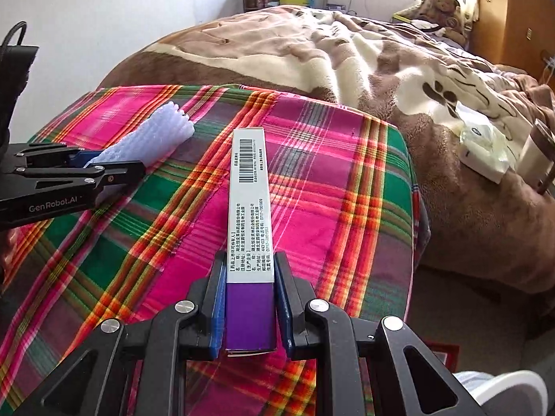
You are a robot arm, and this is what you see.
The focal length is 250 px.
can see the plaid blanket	Yes.
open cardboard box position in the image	No open cardboard box visible.
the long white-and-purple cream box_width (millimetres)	20
